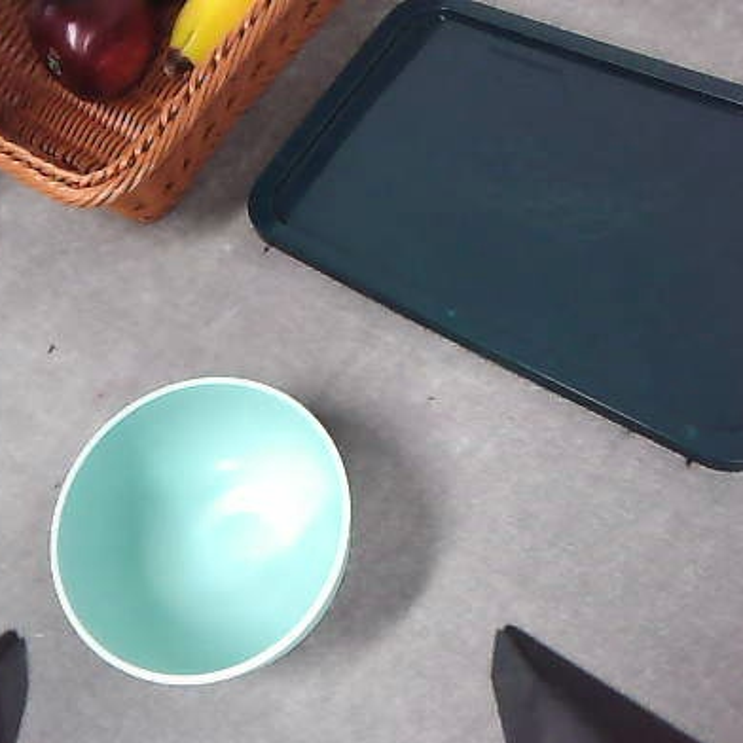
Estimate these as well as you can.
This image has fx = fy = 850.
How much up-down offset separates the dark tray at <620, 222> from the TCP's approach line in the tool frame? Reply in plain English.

The gripper's vertical error to the dark tray at <620, 222>, expressed in its own frame, is 0.030 metres up.

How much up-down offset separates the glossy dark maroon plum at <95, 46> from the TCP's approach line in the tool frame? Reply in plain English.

The gripper's vertical error to the glossy dark maroon plum at <95, 46>, expressed in its own frame, is 0.107 metres up.

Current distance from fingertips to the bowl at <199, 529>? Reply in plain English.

Right now, the bowl at <199, 529> is 0.257 metres from the gripper tips.

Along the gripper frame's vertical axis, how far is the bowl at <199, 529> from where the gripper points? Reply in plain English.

The up/down offset of the bowl at <199, 529> from the tool axis, in the gripper's frame, is 0.097 metres down.

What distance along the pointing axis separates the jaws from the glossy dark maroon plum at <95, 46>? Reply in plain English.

Looking down the gripper's axis, the fingertips are behind the glossy dark maroon plum at <95, 46> by 0.380 metres.

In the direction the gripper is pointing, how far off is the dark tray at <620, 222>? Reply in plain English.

Projected onto the approach axis, the distance from the fingertips to the dark tray at <620, 222> comes to 0.279 metres.

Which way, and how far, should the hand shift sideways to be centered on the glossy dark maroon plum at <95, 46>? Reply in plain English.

For the fingers to line up with the glossy dark maroon plum at <95, 46>, the hand should shift 0.084 metres left.

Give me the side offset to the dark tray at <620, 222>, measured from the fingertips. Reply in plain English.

The side offset from the fingertips to the dark tray at <620, 222> works out to 0.156 metres right.

